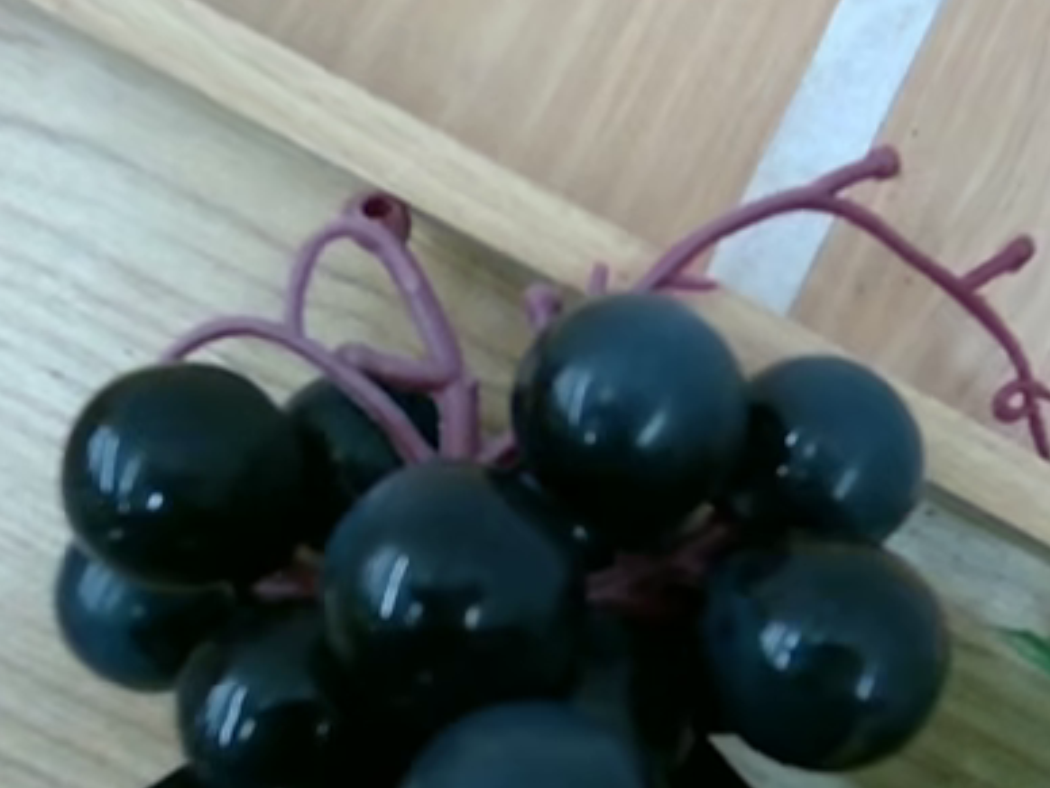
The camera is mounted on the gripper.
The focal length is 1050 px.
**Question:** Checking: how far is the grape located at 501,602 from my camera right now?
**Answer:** 0.076 metres

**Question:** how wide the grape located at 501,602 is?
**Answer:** 0.019 metres

